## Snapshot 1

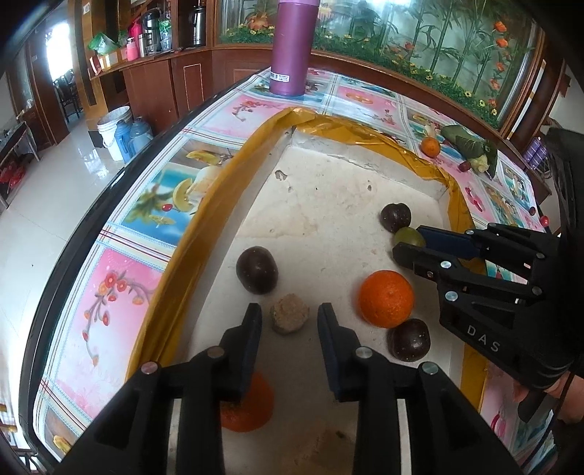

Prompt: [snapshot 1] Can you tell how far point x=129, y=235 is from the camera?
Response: 14.5 centimeters

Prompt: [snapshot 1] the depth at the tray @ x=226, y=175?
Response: 12.0 centimeters

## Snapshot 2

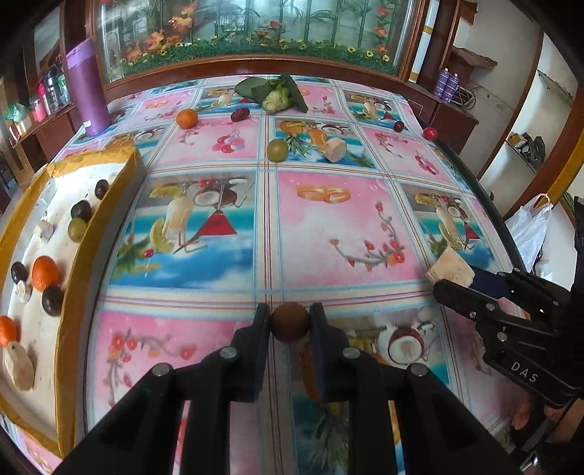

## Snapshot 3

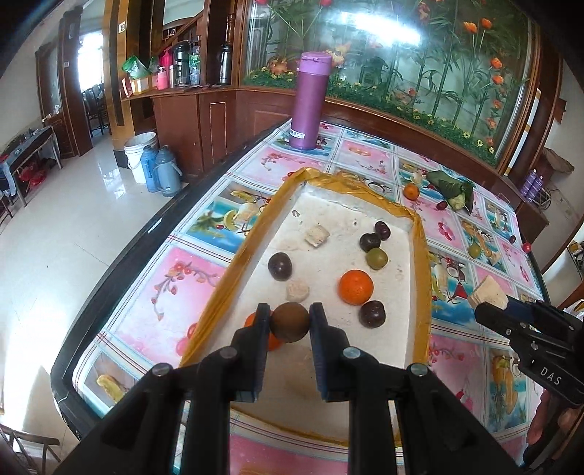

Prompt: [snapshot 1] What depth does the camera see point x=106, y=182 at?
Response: 116.4 centimeters

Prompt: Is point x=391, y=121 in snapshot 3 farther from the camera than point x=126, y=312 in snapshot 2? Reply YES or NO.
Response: YES

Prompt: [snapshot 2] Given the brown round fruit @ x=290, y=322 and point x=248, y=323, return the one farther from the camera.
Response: point x=248, y=323

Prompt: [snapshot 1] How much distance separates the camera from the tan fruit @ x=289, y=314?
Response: 11.9 centimeters

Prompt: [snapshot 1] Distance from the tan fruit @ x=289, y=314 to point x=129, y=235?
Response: 13.8 centimeters

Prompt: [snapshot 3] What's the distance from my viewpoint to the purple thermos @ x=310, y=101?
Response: 37.2 centimeters

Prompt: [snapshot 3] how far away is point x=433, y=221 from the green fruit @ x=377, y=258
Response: 20.1 centimeters

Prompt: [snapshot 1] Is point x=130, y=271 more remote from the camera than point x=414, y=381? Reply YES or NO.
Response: YES

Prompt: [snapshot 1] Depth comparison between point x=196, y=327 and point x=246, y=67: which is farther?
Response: point x=246, y=67

